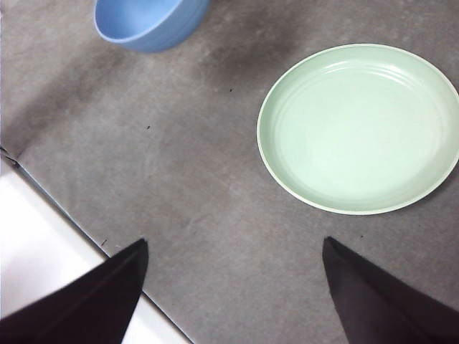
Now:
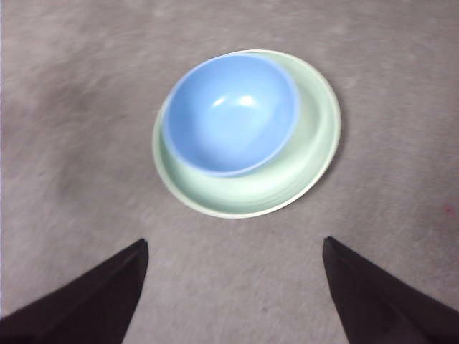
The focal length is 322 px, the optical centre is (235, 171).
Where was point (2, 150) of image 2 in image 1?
[118, 99]
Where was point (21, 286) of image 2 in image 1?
[113, 222]
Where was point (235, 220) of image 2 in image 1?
[322, 213]
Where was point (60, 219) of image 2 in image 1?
[157, 172]
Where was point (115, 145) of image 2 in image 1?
[218, 115]
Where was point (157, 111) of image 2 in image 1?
[264, 90]
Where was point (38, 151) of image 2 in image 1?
[149, 106]
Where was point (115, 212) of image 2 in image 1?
[206, 177]
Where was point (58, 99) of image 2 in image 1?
[174, 63]
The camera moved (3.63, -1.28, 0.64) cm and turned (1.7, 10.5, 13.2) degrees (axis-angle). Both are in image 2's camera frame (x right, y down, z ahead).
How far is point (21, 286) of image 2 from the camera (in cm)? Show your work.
Same point in image 1: (113, 222)
Lens distortion: small
Without the rotation = (113, 222) rotated by (-1.7, -10.5, -13.2) degrees = (57, 273)
Disparity in x = 57 − 21 = 36 px
Pixels from centre = 57 − 235 = -178 px
Depth = (focal length × move right − pixels from centre × move ahead) / disparity = (322 × 3.63 − (-178) × 0.64) / 36 = (1168.86 − (-113.92)) / 36 = 1282.78 / 36 = 35.6 cm
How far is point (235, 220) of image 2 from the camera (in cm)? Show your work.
Same point in image 1: (322, 213)
Lens distortion: small
Without the rotation = (322, 213) rotated by (-1.7, -10.5, -13.2) degrees = (270, 207)
Disparity in x = 270 − 235 = 35 px
Pixels from centre = 270 − 235 = 35 px
Depth = (focal length × move right − pixels from centre × move ahead) / disparity = (322 × 3.63 − 35 × 0.64) / 35 = (1168.86 − 22.4) / 35 = 1146.46 / 35 = 32.8 cm
